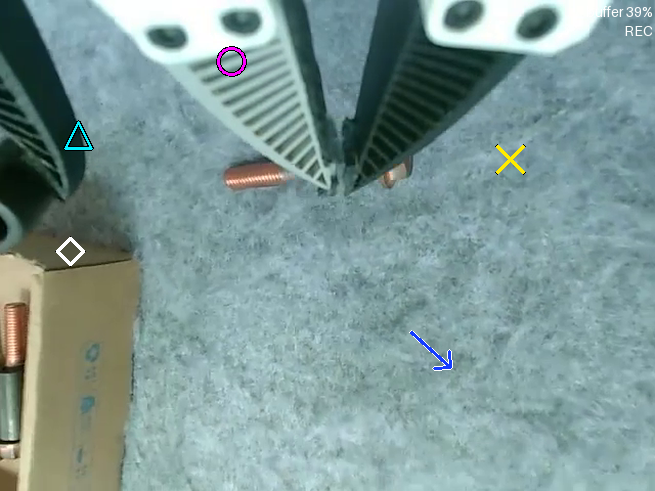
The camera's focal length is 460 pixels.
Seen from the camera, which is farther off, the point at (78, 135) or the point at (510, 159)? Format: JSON {"value": "point at (510, 159)"}
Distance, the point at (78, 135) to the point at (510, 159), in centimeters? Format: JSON {"value_cm": 12.9}
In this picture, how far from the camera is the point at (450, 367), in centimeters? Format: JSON {"value_cm": 17.0}
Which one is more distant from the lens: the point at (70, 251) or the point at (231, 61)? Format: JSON {"value": "point at (70, 251)"}
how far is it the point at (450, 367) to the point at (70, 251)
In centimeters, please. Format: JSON {"value_cm": 16.2}
